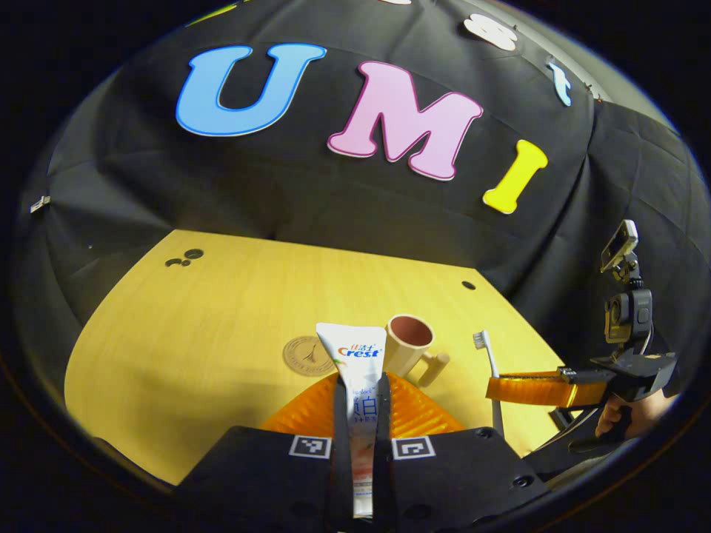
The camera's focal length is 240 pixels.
Input: Depth reading at pixel (479, 437)?
Output: I'd estimate 5.5 centimetres.
Input: For this image, determine the depth of pixel (507, 322).
Output: Its depth is about 57.9 centimetres.
Input: What's farther from the viewpoint: pixel (472, 213) or pixel (321, 301)?
Output: The farther one is pixel (472, 213).
Input: Can you tell me which is farther away, pixel (331, 104) or pixel (274, 440)?
Output: That would be pixel (331, 104).
Input: the depth at pixel (490, 215)?
Output: The camera is 66.7 centimetres from pixel (490, 215).
